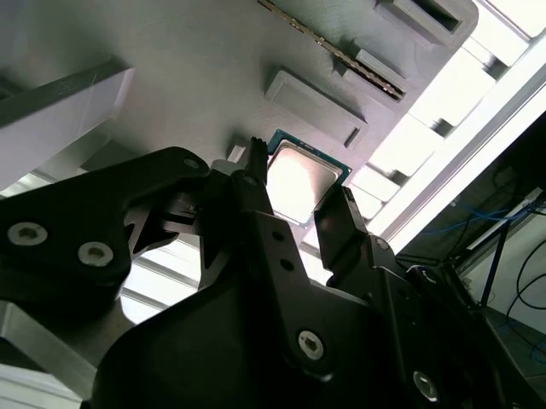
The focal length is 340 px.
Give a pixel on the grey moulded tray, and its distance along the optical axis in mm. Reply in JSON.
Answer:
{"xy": [197, 77], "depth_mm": 183}

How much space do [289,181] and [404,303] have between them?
0.07m

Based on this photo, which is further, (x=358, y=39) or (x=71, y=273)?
(x=358, y=39)

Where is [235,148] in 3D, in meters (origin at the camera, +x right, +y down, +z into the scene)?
(-0.021, -0.031, 0.192)

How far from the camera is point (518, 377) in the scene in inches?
3.36

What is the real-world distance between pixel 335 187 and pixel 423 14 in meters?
0.08

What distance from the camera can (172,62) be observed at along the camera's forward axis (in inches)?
7.07

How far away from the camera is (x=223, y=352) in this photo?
6.2 centimetres

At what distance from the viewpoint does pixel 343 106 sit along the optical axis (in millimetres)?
184

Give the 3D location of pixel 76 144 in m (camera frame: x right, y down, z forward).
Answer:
(-0.120, -0.036, 0.206)

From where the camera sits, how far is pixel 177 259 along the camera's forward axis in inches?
10.33

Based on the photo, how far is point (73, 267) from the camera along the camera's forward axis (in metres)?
0.06

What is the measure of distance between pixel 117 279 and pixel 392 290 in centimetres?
6.8

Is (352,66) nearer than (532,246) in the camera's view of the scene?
Yes

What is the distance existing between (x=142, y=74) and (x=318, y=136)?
4.04 inches

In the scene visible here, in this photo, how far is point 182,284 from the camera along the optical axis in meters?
0.28

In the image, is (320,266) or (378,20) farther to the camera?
(320,266)

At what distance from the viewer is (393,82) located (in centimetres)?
16.0

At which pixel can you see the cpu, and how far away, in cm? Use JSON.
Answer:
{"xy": [301, 177], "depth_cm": 14.7}
